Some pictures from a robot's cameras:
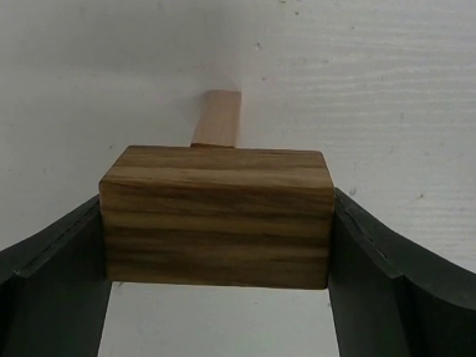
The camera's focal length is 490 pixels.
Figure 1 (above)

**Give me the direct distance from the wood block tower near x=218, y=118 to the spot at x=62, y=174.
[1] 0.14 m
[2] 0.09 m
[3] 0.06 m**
2

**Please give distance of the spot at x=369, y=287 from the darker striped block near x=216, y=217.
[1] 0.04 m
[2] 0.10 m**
1

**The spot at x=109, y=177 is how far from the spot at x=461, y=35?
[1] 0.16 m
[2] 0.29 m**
1

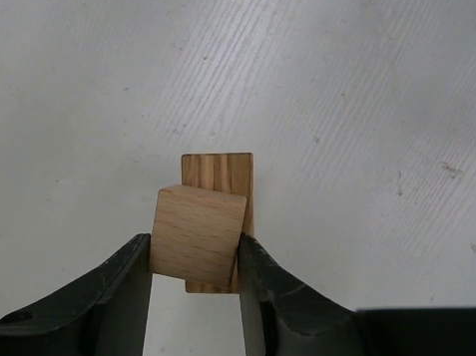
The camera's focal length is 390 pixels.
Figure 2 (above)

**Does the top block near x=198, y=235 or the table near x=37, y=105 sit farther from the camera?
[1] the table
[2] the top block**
1

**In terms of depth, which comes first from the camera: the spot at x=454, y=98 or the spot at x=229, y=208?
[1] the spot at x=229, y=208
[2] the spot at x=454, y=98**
1

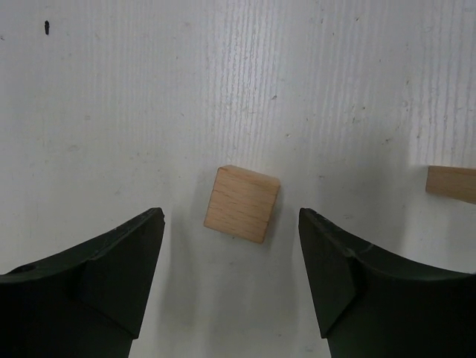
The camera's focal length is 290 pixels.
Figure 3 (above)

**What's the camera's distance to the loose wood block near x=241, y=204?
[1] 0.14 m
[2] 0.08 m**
1

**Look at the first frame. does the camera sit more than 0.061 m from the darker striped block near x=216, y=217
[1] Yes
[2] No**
1

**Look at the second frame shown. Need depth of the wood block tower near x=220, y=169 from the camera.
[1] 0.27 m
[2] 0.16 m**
2

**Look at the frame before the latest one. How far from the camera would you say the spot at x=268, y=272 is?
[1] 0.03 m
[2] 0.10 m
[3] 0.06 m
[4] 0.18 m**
2

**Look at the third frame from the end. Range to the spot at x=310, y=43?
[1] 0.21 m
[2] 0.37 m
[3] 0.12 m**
1

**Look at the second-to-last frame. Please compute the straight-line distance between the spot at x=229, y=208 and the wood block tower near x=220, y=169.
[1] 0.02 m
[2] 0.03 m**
2

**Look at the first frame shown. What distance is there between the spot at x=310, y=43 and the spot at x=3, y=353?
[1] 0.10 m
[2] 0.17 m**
2

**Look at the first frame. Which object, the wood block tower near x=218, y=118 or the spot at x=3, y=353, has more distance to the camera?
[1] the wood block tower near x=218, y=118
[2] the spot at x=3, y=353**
1

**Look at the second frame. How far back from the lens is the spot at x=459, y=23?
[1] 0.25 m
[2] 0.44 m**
1

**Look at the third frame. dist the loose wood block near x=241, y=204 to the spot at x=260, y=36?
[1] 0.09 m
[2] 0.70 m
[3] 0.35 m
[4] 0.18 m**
1

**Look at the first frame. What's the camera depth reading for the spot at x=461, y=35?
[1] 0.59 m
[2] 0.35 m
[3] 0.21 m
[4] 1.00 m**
3

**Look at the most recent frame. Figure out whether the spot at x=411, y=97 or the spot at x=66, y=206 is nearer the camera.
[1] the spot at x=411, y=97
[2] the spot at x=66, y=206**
1

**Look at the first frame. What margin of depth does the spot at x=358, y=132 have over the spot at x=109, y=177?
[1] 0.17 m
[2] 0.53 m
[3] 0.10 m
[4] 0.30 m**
3

